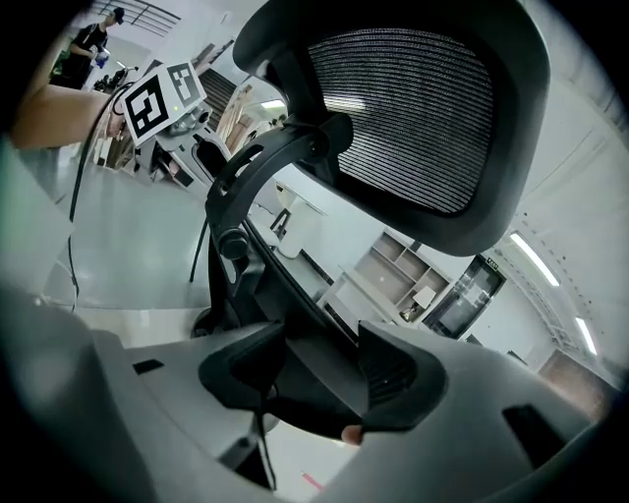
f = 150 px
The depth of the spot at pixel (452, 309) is 3.06 m.
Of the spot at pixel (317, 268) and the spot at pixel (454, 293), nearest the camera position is the spot at pixel (317, 268).
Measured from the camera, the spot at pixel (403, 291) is 1.45 m away.
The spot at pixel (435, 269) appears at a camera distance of 1.26 m.
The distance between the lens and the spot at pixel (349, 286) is 1.73 m.
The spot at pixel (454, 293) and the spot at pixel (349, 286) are 3.63 m apart.
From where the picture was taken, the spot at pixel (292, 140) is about 0.12 m away.
